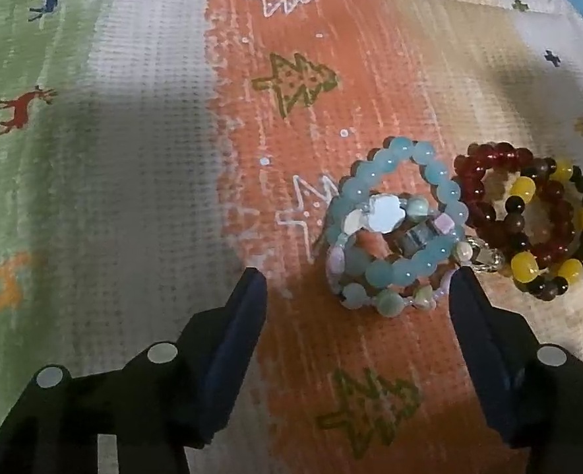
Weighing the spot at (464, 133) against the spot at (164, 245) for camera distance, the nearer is the spot at (164, 245).
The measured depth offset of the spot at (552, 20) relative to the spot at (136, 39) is 5.8cm.
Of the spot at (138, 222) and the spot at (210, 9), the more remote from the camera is the spot at (210, 9).
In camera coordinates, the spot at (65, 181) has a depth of 15.7cm.
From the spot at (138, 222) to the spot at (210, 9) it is 12.5cm.
